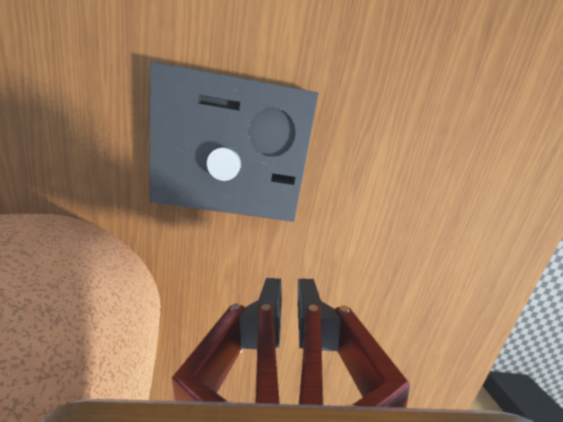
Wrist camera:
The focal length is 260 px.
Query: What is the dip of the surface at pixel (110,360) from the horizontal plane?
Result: approx. 78°
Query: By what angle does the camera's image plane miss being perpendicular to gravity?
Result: approx. 18°
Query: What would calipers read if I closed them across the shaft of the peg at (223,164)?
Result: approx. 2 cm
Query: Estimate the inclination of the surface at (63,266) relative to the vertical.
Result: approx. 14°
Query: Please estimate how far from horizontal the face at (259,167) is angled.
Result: approx. 0°
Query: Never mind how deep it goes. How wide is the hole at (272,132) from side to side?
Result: approx. 3 cm
